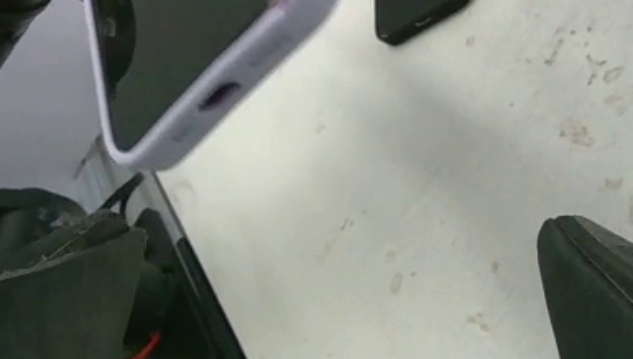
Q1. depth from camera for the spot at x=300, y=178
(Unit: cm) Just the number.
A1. 48.8

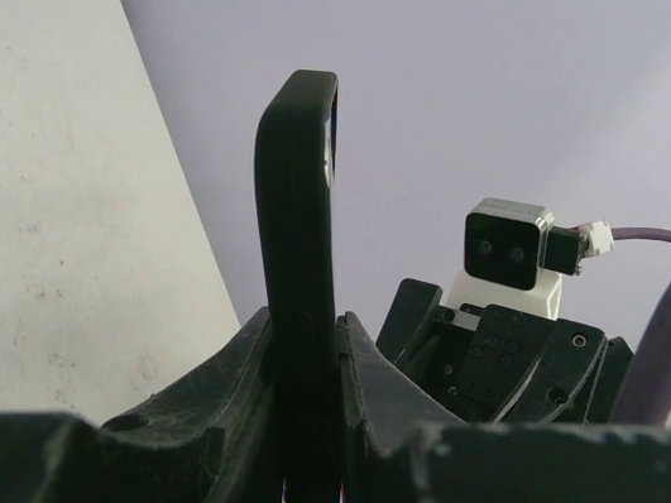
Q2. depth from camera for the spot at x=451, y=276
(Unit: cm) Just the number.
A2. 76.9

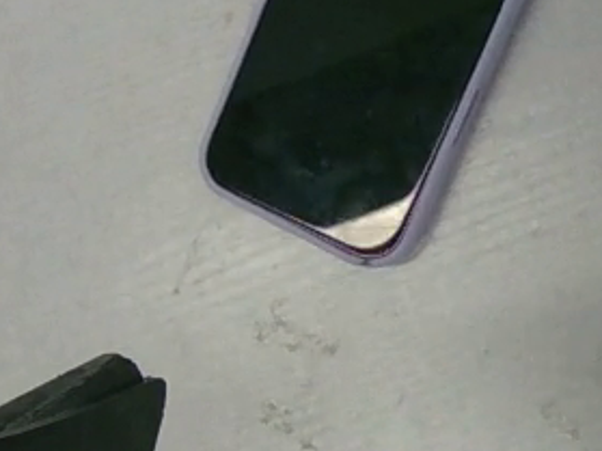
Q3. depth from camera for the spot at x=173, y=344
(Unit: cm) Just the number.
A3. 32.5

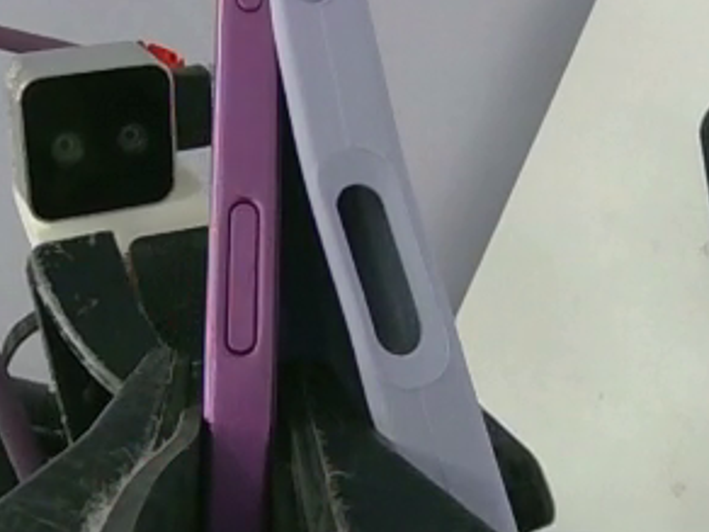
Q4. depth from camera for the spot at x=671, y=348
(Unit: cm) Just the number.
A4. 54.7

